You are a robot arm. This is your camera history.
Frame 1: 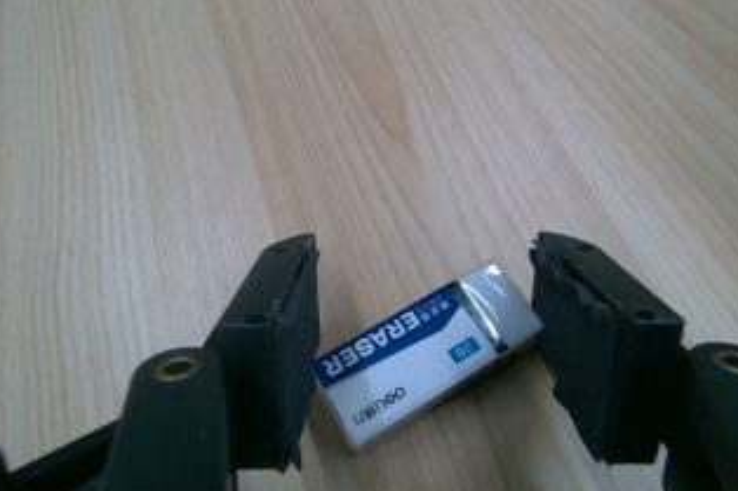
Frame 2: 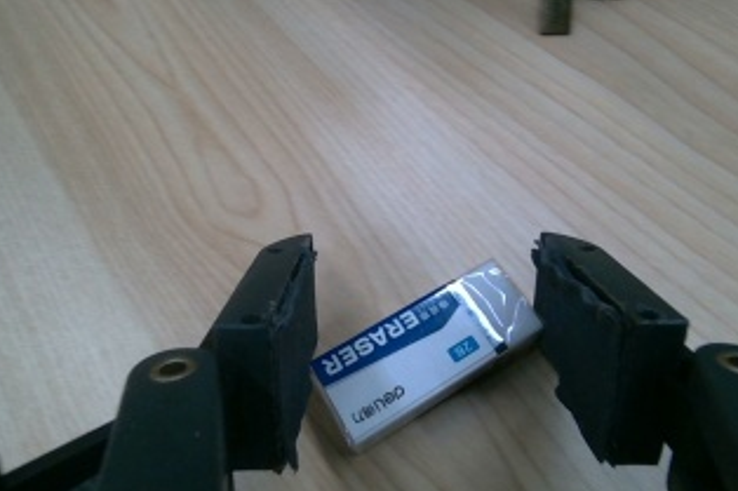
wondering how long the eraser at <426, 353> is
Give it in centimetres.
3.8
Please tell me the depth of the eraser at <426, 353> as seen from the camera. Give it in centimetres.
8.4
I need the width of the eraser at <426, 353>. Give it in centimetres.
1.5
